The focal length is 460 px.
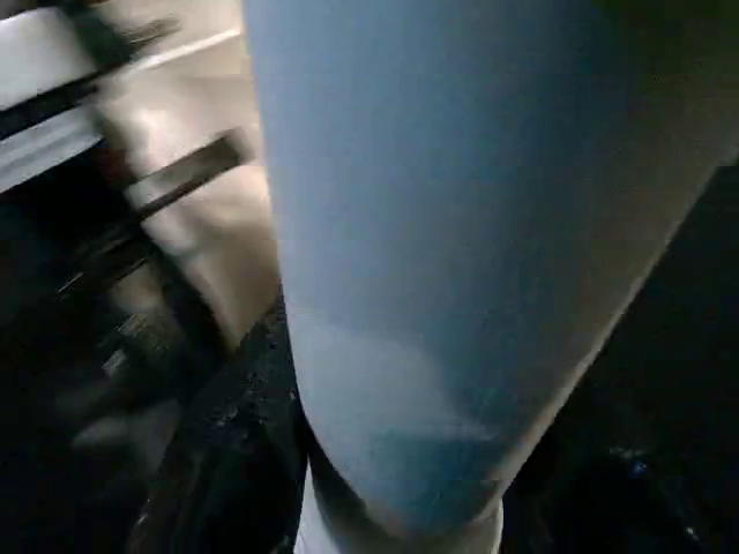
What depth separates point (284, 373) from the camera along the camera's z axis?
2.90 inches

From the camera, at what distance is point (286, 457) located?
0.227ft

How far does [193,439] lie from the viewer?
0.059 m

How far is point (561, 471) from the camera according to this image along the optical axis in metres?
0.067

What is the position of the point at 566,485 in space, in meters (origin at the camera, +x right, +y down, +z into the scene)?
(0.029, 0.030, 0.067)

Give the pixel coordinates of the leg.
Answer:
[439,254]

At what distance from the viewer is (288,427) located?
0.069 metres

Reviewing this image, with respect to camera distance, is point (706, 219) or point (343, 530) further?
point (706, 219)

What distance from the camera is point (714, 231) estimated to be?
0.220 m

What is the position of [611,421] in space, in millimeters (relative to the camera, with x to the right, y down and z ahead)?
(35, 20, 65)

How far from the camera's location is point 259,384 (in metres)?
0.070

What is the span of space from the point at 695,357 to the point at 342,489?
0.165 m

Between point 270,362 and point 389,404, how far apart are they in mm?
23

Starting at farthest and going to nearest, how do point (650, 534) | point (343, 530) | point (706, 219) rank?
point (706, 219) > point (343, 530) > point (650, 534)

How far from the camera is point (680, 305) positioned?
0.193 metres
